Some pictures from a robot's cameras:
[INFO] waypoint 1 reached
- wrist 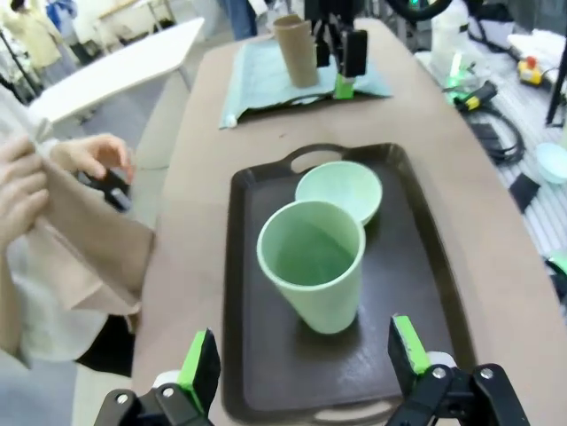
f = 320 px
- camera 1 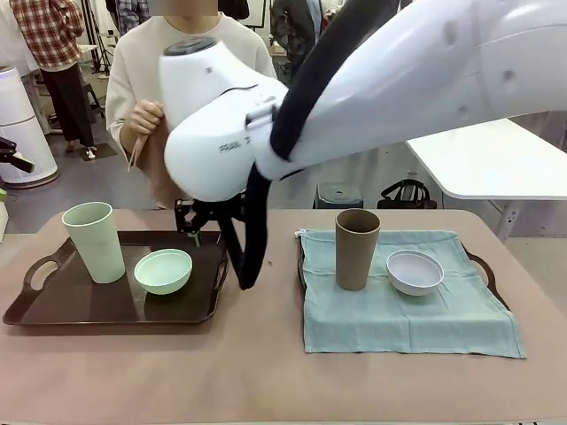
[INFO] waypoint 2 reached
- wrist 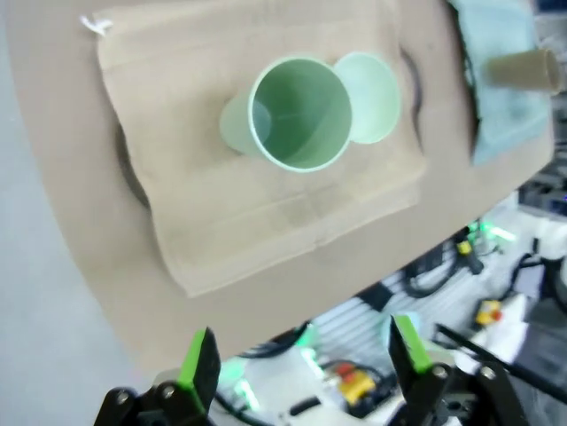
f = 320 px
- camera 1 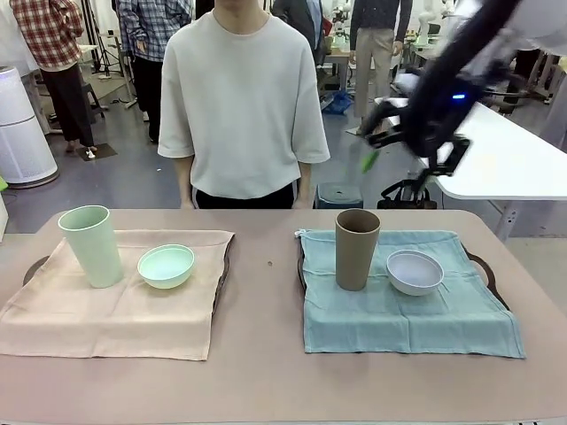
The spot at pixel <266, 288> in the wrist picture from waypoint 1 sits 418 millimeters from the camera.
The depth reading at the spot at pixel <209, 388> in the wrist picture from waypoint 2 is 110 millimeters.
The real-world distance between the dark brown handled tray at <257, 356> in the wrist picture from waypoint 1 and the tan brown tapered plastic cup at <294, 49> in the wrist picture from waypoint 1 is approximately 565 millimeters.
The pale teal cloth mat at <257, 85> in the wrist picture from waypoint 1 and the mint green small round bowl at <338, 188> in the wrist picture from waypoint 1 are 414 millimeters apart.
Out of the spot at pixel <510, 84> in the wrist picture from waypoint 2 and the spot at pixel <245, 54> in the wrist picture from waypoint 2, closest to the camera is the spot at pixel <245, 54> in the wrist picture from waypoint 2.
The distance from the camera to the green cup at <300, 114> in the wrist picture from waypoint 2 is 312 millimeters.
